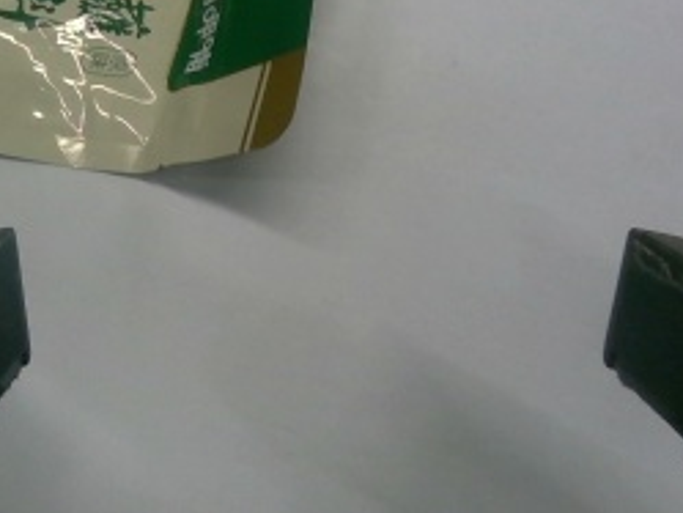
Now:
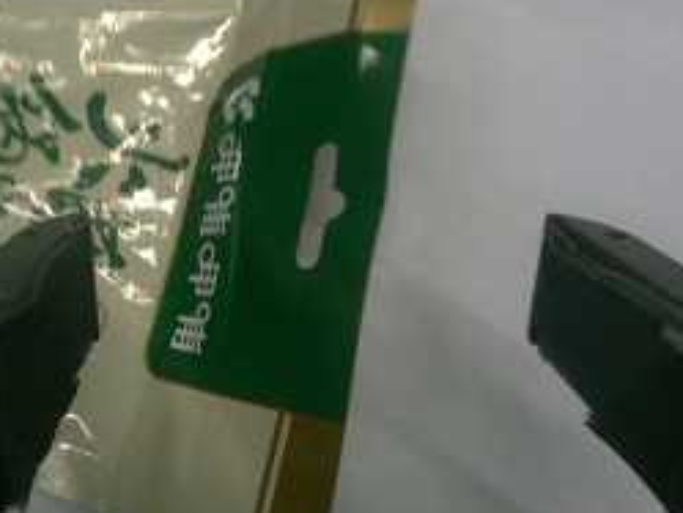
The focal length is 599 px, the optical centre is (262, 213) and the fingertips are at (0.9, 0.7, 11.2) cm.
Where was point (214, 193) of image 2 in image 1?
out of view
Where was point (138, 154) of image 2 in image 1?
out of view
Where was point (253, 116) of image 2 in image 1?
out of view
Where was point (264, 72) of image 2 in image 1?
out of view
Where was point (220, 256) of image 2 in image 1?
[219, 9]
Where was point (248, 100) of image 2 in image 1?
out of view
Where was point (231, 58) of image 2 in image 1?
out of view
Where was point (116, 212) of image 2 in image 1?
[142, 0]
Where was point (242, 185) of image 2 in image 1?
out of view
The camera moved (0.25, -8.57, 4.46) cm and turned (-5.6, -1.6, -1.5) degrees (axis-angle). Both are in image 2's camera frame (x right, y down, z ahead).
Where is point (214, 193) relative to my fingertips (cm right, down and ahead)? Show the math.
In image 1: out of view, so can't triangulate
Depth ≈ 13.1 cm
Right of the camera = (x - centre x) · depth / focal length = (214 - 262) · 13.1 / 599 = -1.0 cm
Down from the camera = (y - centre y) · depth / focal length = (193 - 213) · 13.1 / 599 = -0.4 cm
Offset = (right, down, depth) - fingertips = (-1.0, -0.4, 13.1) - (0.9, 0.7, 11.2) = (-1.9, -1.1, 1.9) cm
Would the fingertips close on that exact spot? no
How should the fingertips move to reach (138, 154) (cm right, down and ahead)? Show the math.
In image 1: out of view, so can't triangulate
Depth ≈ 14.3 cm
Right of the camera = (x - centre x) · depth / focal length = (138 - 262) · 14.3 / 599 = -3.0 cm
Down from the camera = (y - centre y) · depth / focal length = (154 - 213) · 14.3 / 599 = -1.4 cm
Offset = (right, down, depth) - fingertips = (-3.0, -1.4, 14.3) - (0.9, 0.7, 11.2) = (-3.9, -2.1, 3.1) cm
Would the fingertips close on that exact spot? no
